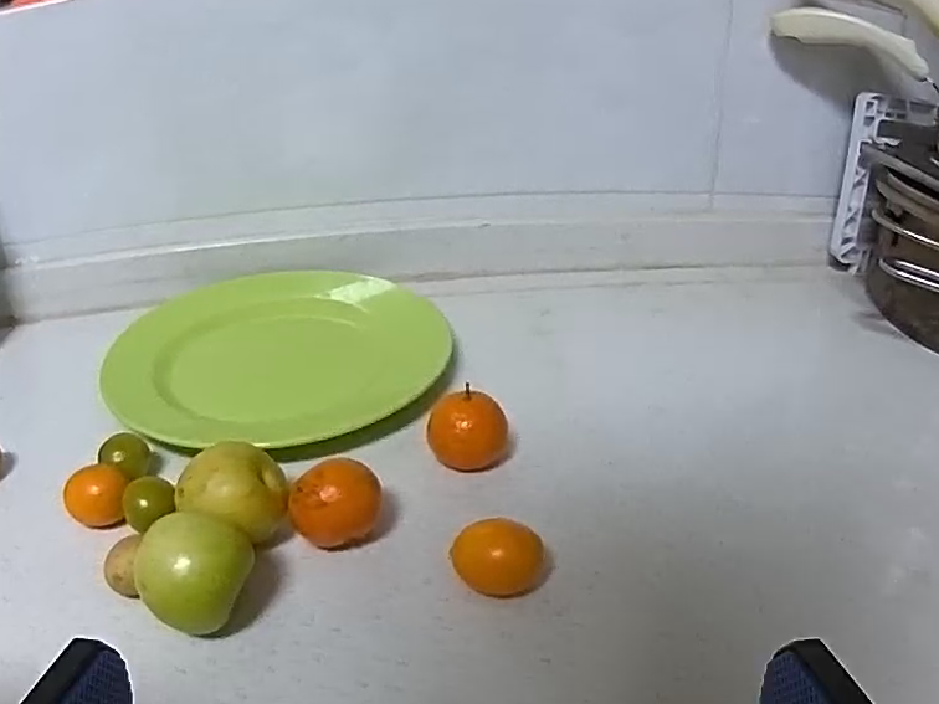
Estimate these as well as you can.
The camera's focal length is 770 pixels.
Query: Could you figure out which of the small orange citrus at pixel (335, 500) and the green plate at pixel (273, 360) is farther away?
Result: the green plate
